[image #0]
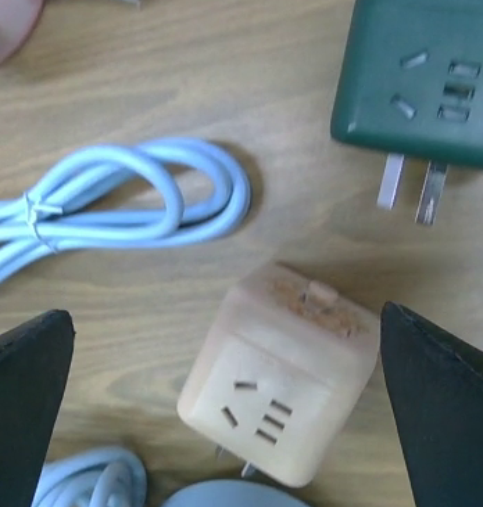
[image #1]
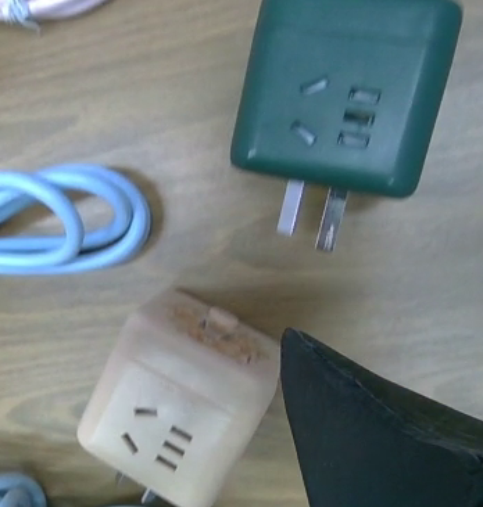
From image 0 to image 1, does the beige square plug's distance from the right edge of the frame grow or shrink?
grow
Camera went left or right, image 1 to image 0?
left
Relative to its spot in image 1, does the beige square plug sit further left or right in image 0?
right
